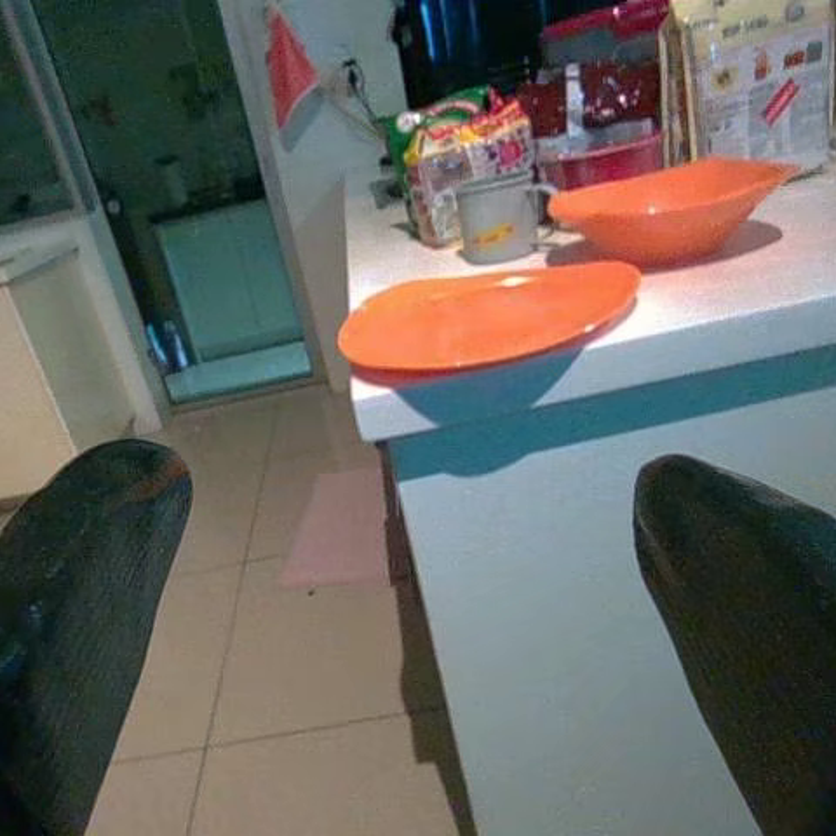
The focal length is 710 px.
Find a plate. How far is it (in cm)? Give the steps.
Location: (474, 330)
Opposite edges: (339, 334), (628, 305)
Span in pixels = √((628 - 339)² + (334 - 305)²) = 290 px
Actual span ≈ 21.5 cm
Depth = focal length × actual span / span in pixels = 710 × 21.5 / 290 = 52.6 cm
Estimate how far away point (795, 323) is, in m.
0.458
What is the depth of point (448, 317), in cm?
58.0
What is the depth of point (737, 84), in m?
0.713
